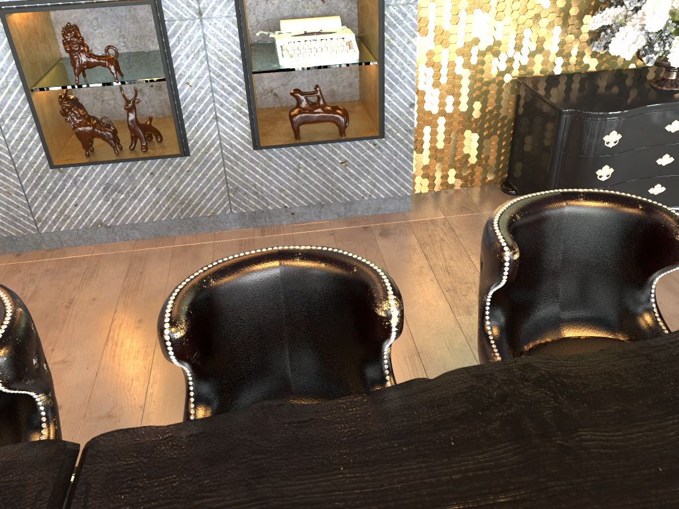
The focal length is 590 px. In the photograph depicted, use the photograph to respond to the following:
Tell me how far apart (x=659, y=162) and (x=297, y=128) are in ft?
6.65

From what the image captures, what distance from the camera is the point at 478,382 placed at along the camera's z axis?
1.20 meters

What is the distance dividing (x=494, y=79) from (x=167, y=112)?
6.73 ft

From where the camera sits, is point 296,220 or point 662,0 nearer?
point 662,0

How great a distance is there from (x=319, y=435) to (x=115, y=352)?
6.19ft

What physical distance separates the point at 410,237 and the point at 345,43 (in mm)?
1147

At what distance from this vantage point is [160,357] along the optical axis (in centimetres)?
266

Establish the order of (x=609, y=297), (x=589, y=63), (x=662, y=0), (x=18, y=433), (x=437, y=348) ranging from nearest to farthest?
(x=18, y=433) → (x=609, y=297) → (x=437, y=348) → (x=662, y=0) → (x=589, y=63)

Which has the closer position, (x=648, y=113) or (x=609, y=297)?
(x=609, y=297)

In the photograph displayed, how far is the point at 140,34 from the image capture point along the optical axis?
3.47m

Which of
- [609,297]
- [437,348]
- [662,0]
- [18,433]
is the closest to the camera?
[18,433]

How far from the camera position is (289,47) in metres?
3.15

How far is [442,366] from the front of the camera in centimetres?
254

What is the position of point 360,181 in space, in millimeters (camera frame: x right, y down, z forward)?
(125, -403, 3524)

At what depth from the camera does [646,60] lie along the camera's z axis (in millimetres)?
2951

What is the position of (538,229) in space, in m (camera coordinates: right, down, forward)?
(0.50, -0.05, 1.48)

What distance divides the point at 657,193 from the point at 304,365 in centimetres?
284

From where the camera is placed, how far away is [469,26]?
340cm

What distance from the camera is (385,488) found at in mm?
997

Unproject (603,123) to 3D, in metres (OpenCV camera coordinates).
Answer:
(1.37, -0.65, 3.04)

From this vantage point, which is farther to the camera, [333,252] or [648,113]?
[648,113]

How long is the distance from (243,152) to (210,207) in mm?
406

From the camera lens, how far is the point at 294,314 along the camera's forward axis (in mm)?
1344
